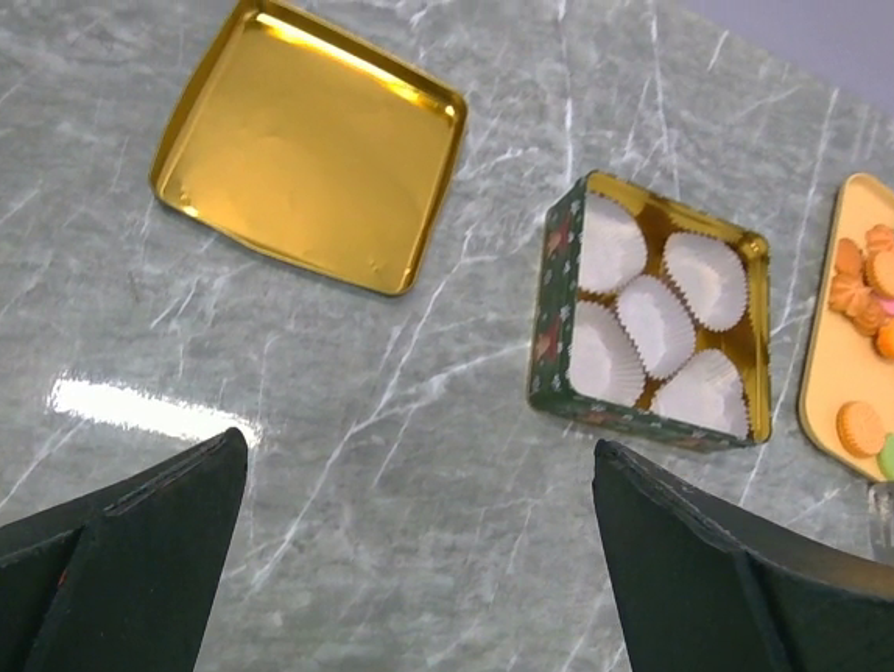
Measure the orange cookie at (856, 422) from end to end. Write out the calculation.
Real size ≈ 4.9 cm
Opposite edges: (847, 404), (873, 456)
Size in pixels = √((873 - 847)² + (456 - 404)²) = 58 px
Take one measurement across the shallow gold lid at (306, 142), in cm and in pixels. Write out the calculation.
Real size ≈ 18.2 cm
Opposite edges: (187, 85), (438, 207)
Size in pixels = √((438 - 187)² + (207 - 85)²) = 279 px
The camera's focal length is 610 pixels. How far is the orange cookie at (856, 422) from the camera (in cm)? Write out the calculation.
Distance = focal length × real size / size in pixels = 610 × 4.9 / 58 = 51.5 cm
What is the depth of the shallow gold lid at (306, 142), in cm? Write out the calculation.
Distance = focal length × real size / size in pixels = 610 × 18.2 / 279 = 39.8 cm
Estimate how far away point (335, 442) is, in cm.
37.7
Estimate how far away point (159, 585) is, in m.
0.105
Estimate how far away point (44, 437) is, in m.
0.323
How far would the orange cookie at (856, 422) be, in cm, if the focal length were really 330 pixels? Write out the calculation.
Distance = focal length × real size / size in pixels = 330 × 4.9 / 58 = 27.9 cm
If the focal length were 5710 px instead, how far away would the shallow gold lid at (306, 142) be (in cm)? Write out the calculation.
Distance = focal length × real size / size in pixels = 5710 × 18.2 / 279 = 372.5 cm
